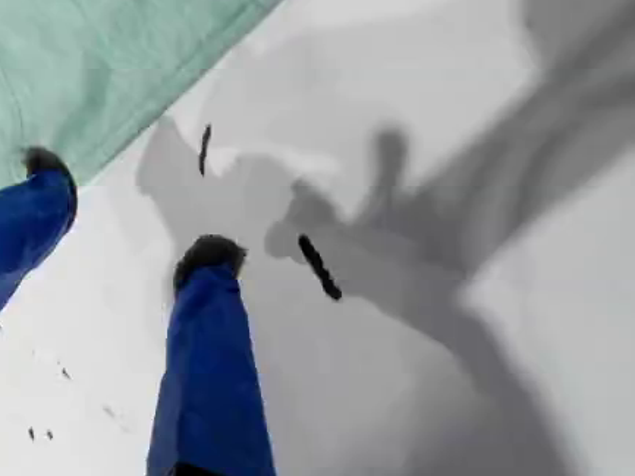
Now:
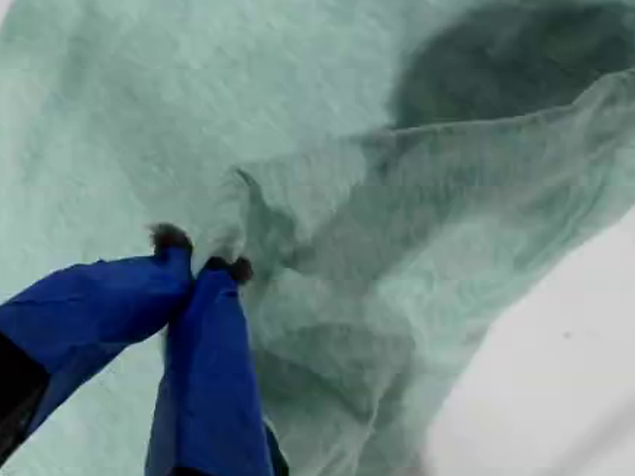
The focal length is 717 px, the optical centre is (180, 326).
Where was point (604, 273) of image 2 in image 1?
out of view
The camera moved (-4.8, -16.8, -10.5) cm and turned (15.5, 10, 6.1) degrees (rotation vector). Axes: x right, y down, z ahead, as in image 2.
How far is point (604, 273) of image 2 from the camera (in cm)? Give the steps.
Same point in image 1: out of view, so can't triangulate
Depth ~ 20.1 cm
